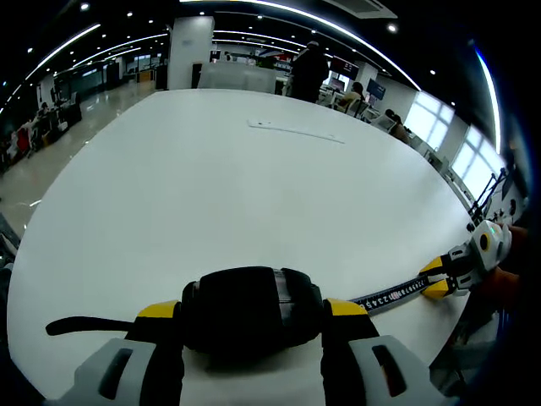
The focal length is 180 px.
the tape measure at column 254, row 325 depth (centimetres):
6.8
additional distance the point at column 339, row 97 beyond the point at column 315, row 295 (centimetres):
258.4
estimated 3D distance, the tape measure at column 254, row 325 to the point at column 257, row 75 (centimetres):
116.8
